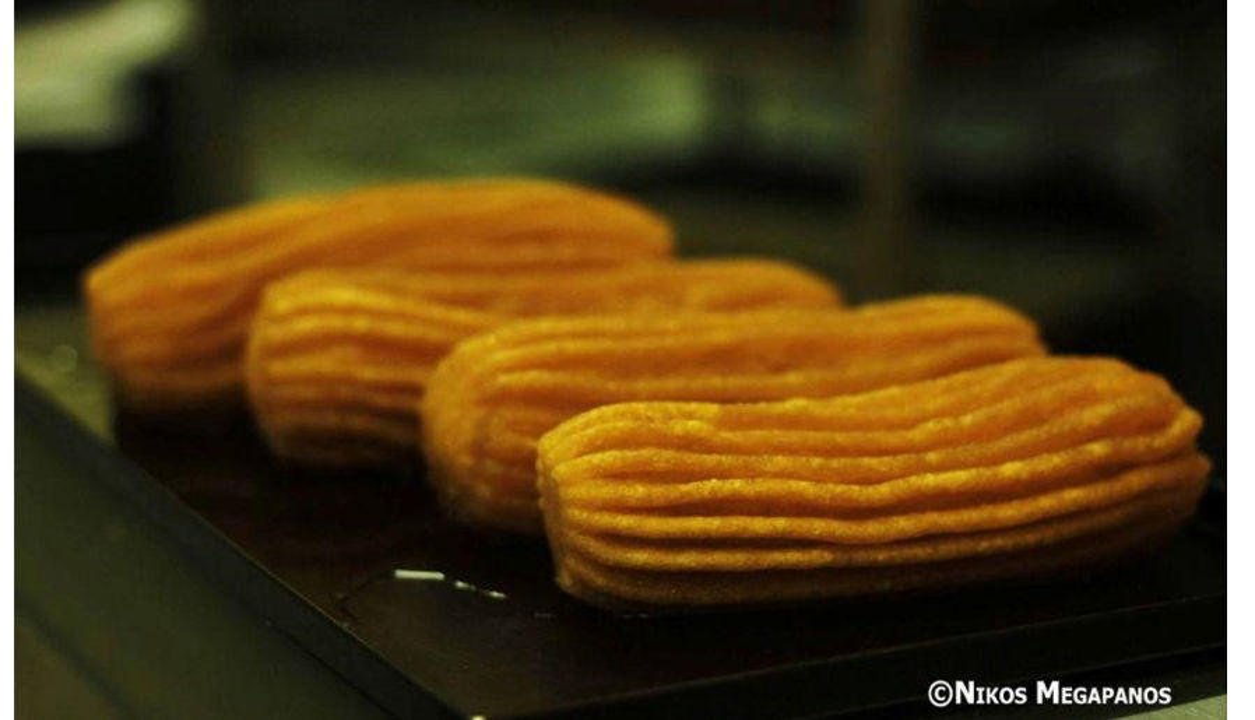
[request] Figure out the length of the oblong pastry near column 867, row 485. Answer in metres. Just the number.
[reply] 0.120
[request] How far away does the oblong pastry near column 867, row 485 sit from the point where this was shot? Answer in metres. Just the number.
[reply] 0.536
